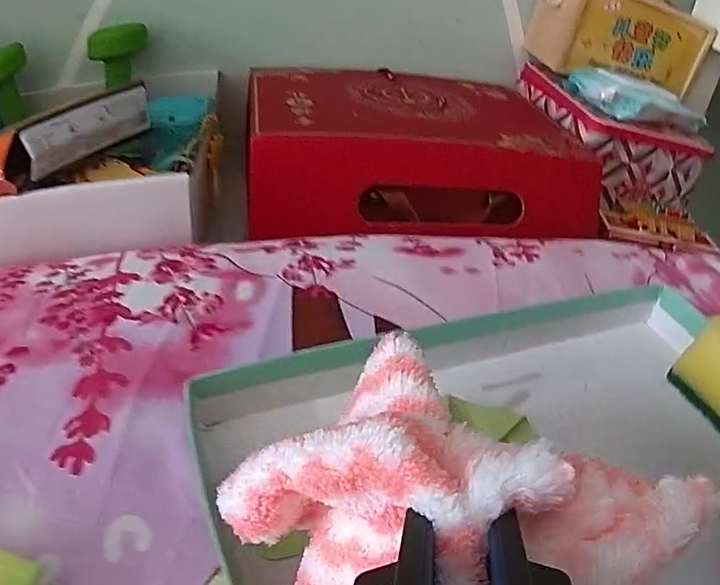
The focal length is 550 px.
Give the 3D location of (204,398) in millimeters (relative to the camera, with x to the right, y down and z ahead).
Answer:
(-69, 45, 231)

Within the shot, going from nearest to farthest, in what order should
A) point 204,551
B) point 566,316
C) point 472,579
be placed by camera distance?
point 472,579, point 204,551, point 566,316

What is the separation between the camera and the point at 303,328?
0.983 feet

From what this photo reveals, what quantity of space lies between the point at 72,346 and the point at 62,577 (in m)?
0.14

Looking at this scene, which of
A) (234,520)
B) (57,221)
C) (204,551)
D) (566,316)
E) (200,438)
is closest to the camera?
(234,520)

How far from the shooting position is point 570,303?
29.4 cm

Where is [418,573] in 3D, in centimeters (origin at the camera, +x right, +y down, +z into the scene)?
(0.9, 4.9, 8.5)

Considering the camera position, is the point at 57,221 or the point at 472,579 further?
the point at 57,221

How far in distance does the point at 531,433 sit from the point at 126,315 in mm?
231

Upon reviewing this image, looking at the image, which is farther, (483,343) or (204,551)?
(483,343)

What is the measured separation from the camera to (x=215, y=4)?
56.3 cm

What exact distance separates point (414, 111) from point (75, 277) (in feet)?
1.11

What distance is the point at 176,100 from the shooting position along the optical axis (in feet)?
1.84

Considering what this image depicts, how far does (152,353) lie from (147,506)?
0.303 feet

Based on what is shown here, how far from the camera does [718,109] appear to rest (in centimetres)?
74.7

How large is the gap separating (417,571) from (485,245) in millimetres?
331

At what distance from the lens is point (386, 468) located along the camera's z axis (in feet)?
0.37

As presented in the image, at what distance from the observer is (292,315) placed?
308 mm

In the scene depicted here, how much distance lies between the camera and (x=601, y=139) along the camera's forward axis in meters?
0.53

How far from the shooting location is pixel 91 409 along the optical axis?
241 millimetres

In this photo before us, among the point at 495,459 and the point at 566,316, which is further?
the point at 566,316

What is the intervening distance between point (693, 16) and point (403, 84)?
417 mm

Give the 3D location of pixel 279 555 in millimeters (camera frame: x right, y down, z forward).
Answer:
(-34, 99, 190)
